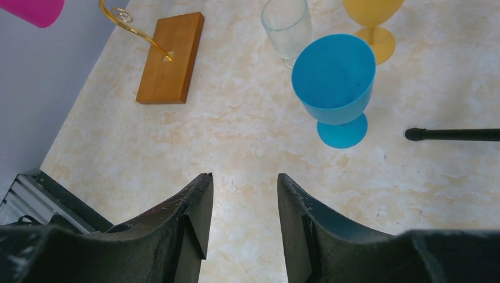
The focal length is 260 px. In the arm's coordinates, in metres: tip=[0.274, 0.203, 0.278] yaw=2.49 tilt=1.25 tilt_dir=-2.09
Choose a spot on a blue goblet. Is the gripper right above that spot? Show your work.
Blue goblet: at (335, 63)
Spot straight below the gripper: (309, 214)
Gap right in the image ≈ 0.062 m
Gap up in the image ≈ 0.157 m
Image right, in the arm's axes = (cos(yaw), sin(yaw)) = (cos(2.49), sin(2.49)) = (-0.795, 0.606)
Image up, in the arm's axes = (-sin(yaw), cos(yaw)) = (-0.606, -0.795)
Move = gap right × image right + gap up × image up = 0.062 × (-0.795, 0.606) + 0.157 × (-0.606, -0.795) = (-0.144, -0.087) m
New position = tip + move = (0.274, 0.203) + (-0.144, -0.087) = (0.130, 0.116) m
Length of the move = √((-0.144)² + (-0.087)²) = 0.168 m
Lined up (within 0.02 m)? 0.168 ≥ 0.02, so no
